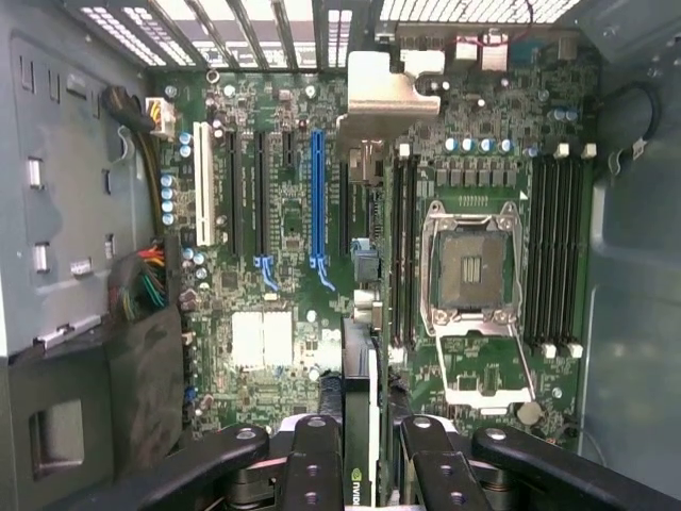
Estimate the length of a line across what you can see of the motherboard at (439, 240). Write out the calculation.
Real size ≈ 30.6 cm
Edges: (179, 235), (586, 243)
Size in the image = √((586 − 179)² + (243 − 235)²) = 407 px
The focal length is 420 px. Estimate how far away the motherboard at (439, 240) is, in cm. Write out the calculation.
Distance from the camera = focal length × real size / size in the image = 420 × 30.6 / 407 = 31.6 cm
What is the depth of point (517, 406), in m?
0.328
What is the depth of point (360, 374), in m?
0.132
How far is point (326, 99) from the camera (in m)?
0.302
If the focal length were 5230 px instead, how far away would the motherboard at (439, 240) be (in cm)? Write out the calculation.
Distance from the camera = focal length × real size / size in the image = 5230 × 30.6 / 407 = 393.2 cm
